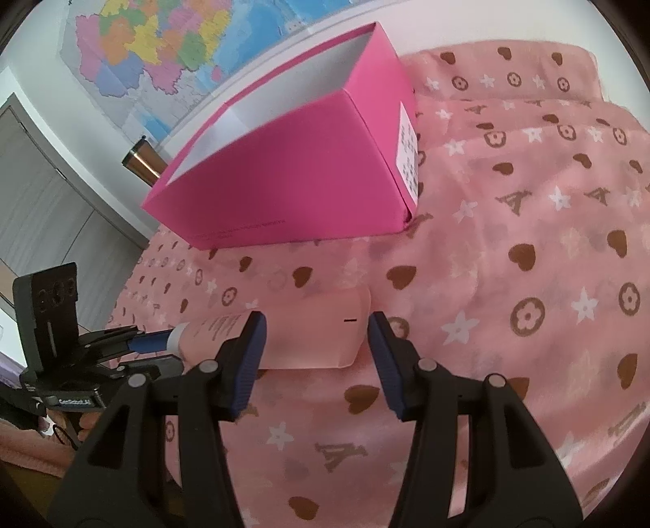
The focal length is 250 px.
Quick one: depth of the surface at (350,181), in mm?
Roughly 137 millimetres.
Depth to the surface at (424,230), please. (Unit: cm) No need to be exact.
Roughly 15 centimetres.
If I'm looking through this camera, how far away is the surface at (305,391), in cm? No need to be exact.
Roughly 13 centimetres.
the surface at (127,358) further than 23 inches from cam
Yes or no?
No.
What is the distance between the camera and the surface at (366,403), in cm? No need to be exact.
Roughly 11 centimetres.
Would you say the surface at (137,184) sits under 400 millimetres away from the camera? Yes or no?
No.
